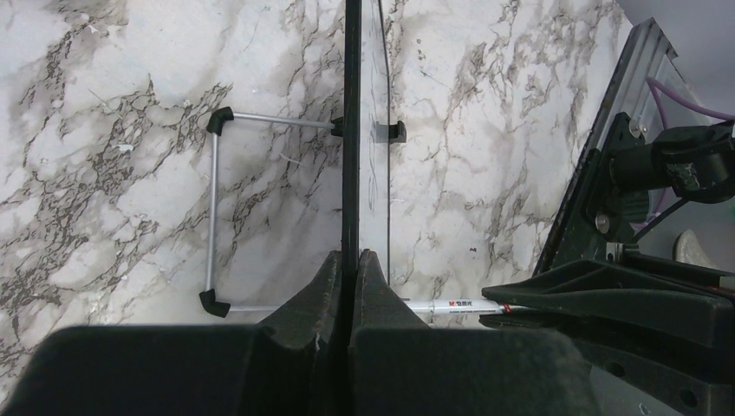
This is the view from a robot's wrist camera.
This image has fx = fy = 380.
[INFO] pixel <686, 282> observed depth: 19.2 cm
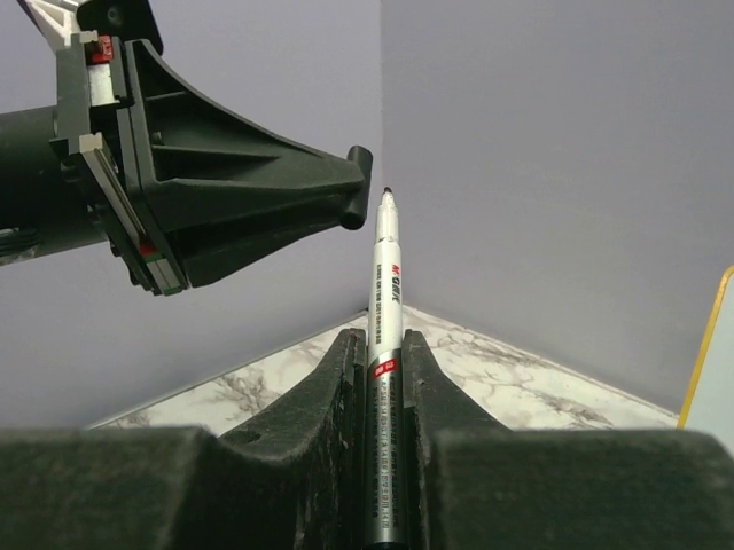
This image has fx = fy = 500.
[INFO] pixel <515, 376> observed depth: 70.0 cm
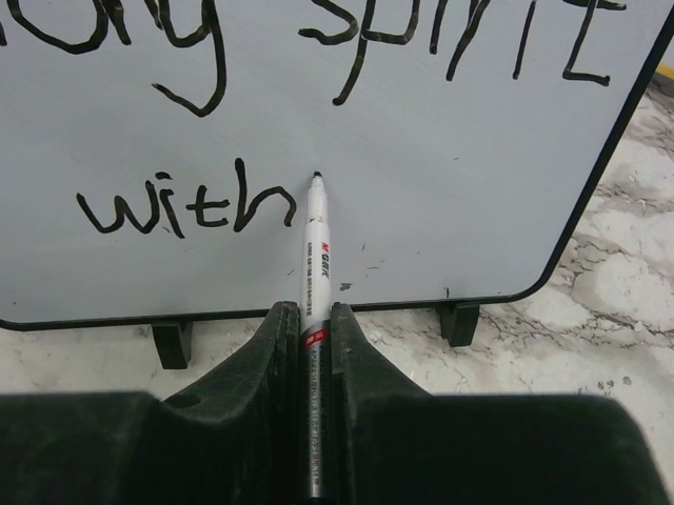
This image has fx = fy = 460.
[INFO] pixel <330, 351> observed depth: 10.0 cm
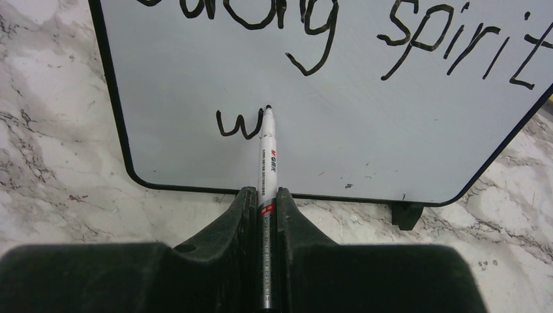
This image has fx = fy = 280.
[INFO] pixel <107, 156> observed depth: 25.1 cm
